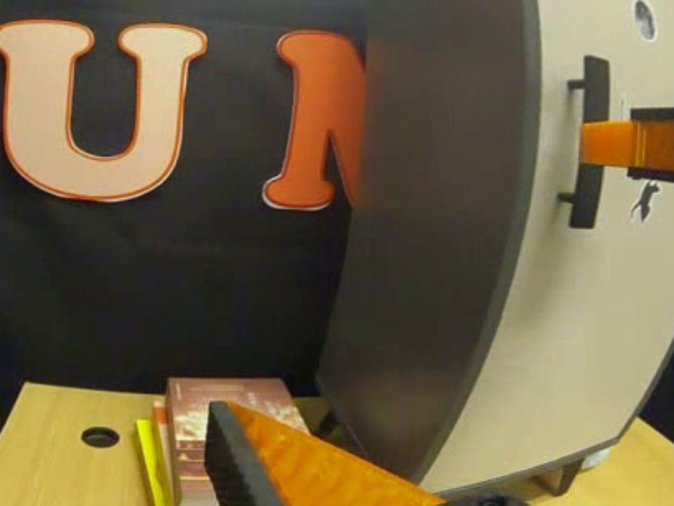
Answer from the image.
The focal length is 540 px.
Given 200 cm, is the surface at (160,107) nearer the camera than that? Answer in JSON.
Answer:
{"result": true}
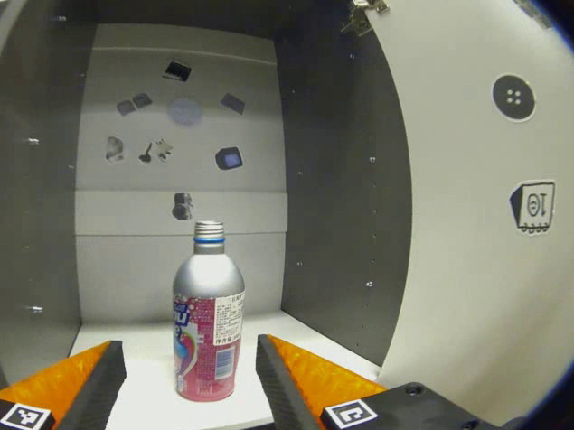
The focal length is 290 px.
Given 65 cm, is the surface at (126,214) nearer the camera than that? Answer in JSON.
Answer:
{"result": true}
